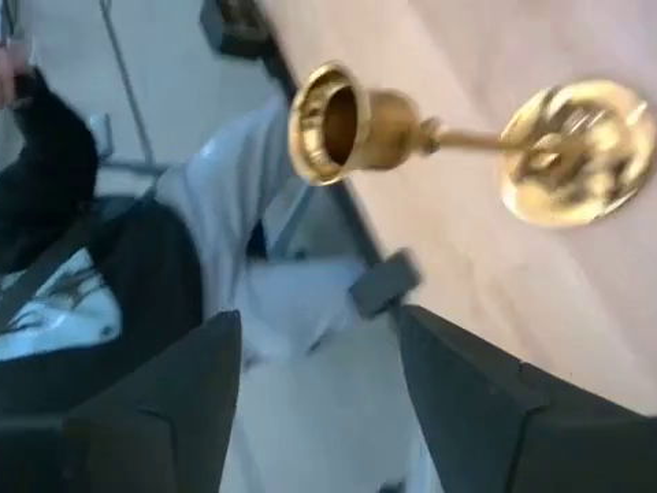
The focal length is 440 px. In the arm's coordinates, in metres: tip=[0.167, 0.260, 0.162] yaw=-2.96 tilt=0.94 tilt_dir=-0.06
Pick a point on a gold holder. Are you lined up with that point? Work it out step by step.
Gold holder: pixel (578, 141)
Going straight down, the gripper lands at: (590, 253)
Error right in the picture ≈ -0.009 m
Error up in the picture ≈ 0.054 m
Picture right, in the arm's axes = (cos(yaw), sin(yaw)) = (cos(-2.96), sin(-2.96)) = (-0.984, -0.181)
Picture up, in the arm's axes = (-sin(yaw), cos(yaw)) = (0.181, -0.984)
Move = error right × picture right + error up × picture up = -0.009 × (-0.984, -0.181) + 0.054 × (0.181, -0.984) = (0.019, -0.052) m
Target = tip + move = (0.167, 0.260) + (0.019, -0.052) = (0.186, 0.208) m
Distance to move = √(0.019² + (-0.052)²) = 0.055 m
Lined up (within 0.02 m)? 0.055 ≥ 0.02, so no
